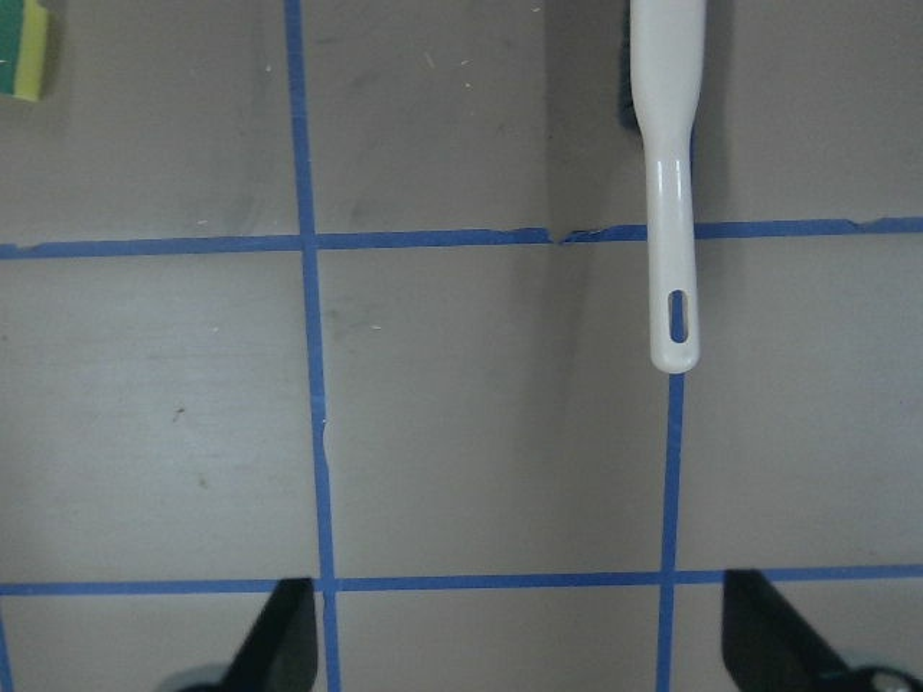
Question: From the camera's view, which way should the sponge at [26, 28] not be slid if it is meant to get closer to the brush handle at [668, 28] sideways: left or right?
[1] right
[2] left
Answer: [2]

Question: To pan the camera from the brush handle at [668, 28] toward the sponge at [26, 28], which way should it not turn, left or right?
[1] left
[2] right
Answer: [2]

